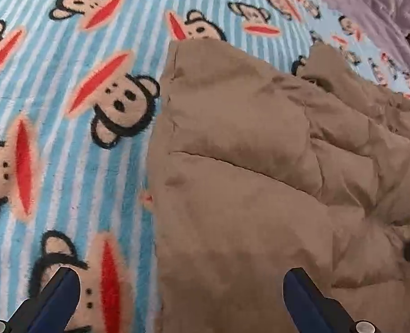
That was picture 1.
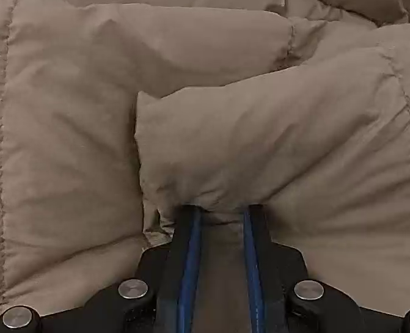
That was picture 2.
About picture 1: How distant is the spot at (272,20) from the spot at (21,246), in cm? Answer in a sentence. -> It's about 39.7 cm.
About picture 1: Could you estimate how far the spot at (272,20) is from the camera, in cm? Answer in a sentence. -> Its depth is about 35.3 cm.
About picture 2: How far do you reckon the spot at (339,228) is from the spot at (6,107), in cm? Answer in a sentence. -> That's roughly 10.3 cm.
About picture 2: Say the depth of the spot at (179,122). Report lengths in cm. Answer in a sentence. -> I'd say 10.3 cm.
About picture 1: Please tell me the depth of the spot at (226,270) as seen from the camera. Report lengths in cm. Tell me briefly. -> Estimated at 12.7 cm.
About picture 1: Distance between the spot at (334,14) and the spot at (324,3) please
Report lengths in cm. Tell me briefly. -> About 3.7 cm.
